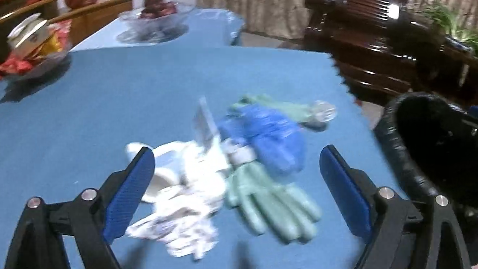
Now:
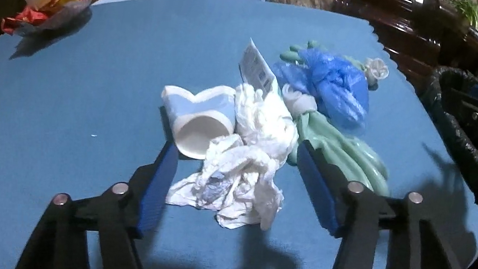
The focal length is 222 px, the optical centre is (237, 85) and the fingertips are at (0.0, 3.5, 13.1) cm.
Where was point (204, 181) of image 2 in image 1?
[154, 222]
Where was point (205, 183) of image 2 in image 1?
[155, 223]
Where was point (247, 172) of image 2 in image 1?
[187, 215]
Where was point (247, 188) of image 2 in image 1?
[188, 227]
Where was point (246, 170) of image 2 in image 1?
[186, 213]
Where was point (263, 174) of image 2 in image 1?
[199, 217]
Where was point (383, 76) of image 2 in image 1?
[330, 117]
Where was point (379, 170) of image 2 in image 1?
[307, 214]
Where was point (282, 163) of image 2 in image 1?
[216, 207]
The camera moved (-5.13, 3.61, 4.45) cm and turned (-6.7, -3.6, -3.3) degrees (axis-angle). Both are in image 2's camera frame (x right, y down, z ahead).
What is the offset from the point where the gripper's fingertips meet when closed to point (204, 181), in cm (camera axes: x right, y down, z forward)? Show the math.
Same point in image 1: (154, 222)
Lens distortion: too large to triangulate
Depth by eye: about 14.8 cm
Right of the camera: about -2.4 cm
Down from the camera: about 6.9 cm
Offset = (right, down, depth) - fingertips = (-2.4, 6.9, 14.8) - (0.0, 3.5, 13.1) = (-2.4, 3.4, 1.7) cm
Is that point where the fingertips would close? no
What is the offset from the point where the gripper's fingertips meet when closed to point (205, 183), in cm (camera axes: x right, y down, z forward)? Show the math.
Same point in image 1: (155, 223)
Lens distortion: too large to triangulate
Depth by eye: about 14.7 cm
Right of the camera: about -2.3 cm
Down from the camera: about 7.1 cm
Offset = (right, down, depth) - fingertips = (-2.3, 7.1, 14.7) - (0.0, 3.5, 13.1) = (-2.3, 3.6, 1.6) cm
Is that point where the fingertips would close? no
